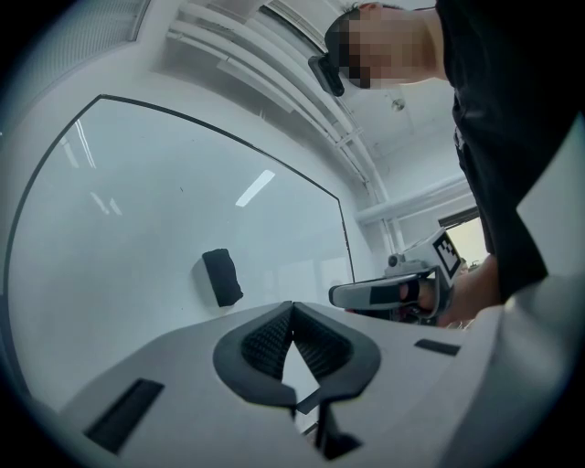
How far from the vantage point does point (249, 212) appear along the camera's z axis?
0.38 metres

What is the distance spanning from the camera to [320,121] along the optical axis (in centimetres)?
124.7

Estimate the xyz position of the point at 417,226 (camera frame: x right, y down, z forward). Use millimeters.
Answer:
(2005, -127, 1769)

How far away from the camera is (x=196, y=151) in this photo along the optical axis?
12.13 inches

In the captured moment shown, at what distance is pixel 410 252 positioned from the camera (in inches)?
6.40

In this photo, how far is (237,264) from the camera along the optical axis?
12.32 inches

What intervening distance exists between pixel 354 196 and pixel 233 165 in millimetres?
2416

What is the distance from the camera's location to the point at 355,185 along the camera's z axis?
2.51 m

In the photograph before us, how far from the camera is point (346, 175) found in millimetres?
2457

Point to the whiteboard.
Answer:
(138, 201)

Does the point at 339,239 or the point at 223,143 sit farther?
the point at 339,239

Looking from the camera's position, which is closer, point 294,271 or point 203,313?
point 203,313

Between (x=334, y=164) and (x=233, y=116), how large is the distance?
171.3 cm

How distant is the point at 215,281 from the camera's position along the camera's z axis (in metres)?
0.23

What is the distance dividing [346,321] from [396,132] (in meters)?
3.05

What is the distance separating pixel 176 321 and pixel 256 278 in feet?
0.66

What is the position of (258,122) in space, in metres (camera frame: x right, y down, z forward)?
(-0.312, -1.017, 1.039)

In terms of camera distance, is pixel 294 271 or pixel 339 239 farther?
pixel 339 239
